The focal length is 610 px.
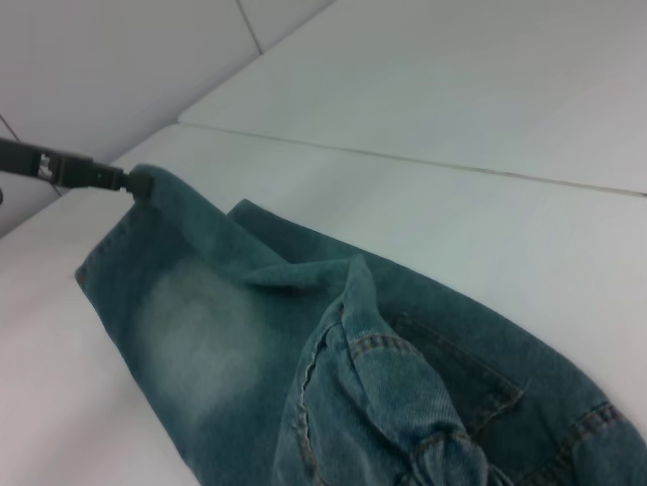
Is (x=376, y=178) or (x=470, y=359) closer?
(x=470, y=359)

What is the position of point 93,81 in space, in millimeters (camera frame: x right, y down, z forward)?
(-321, -221, 837)

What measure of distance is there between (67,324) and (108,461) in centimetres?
20.0

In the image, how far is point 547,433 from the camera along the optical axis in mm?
297

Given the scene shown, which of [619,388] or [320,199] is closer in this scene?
[619,388]

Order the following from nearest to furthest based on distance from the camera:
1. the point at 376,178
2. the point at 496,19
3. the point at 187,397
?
the point at 187,397 → the point at 376,178 → the point at 496,19

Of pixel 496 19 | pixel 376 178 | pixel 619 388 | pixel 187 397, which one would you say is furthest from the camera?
pixel 496 19

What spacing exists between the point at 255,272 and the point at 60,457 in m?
0.187

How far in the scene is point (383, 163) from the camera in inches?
22.96

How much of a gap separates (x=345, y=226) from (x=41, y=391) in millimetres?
282

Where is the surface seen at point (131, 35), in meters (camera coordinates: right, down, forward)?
(-0.273, -0.287, 0.851)

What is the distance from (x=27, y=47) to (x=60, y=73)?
0.159 ft

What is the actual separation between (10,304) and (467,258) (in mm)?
488

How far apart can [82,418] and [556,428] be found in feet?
1.098

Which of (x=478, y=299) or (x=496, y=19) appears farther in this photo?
(x=496, y=19)

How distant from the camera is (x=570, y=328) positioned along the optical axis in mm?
355

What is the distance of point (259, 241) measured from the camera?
51.3 centimetres

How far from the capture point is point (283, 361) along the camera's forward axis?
0.404 meters

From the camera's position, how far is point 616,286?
14.43 inches

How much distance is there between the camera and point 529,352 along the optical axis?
1.090 ft

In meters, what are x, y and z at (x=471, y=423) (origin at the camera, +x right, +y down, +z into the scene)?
(0.073, 0.092, 0.318)

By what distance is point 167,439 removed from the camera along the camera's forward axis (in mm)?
406

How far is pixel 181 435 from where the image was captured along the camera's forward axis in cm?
40.0
